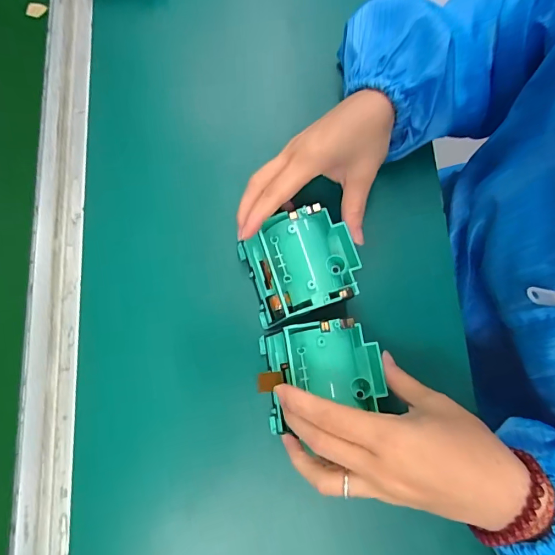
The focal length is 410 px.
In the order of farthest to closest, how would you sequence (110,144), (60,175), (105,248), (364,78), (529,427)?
(105,248)
(110,144)
(60,175)
(364,78)
(529,427)

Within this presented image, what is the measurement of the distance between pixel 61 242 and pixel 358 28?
29.0 centimetres

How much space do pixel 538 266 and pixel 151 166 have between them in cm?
68.1

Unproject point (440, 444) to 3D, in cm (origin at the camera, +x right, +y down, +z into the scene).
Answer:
(8.8, 9.0, 21.9)

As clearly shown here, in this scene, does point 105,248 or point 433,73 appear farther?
point 105,248

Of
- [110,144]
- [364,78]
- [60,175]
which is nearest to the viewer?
[364,78]

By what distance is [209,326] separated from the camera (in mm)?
845

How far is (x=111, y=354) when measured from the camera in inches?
31.51

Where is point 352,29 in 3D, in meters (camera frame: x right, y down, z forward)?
(0.059, -0.194, 0.320)

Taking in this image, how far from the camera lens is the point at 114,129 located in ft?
2.291

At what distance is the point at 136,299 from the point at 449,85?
27.05 inches

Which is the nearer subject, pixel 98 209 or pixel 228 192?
pixel 98 209

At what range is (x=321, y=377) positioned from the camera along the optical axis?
27.8cm

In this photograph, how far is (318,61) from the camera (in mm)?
724

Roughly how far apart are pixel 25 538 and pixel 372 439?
0.250 metres

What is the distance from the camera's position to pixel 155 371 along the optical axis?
819 mm

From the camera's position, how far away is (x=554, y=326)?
24.3cm

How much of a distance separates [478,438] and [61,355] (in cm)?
28.9

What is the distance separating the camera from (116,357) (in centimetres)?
80.3

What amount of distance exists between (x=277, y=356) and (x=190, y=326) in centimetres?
57.9

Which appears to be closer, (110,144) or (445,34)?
(445,34)

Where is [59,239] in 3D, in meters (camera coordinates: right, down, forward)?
(-0.177, -0.031, 0.332)

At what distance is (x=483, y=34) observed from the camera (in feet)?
1.036
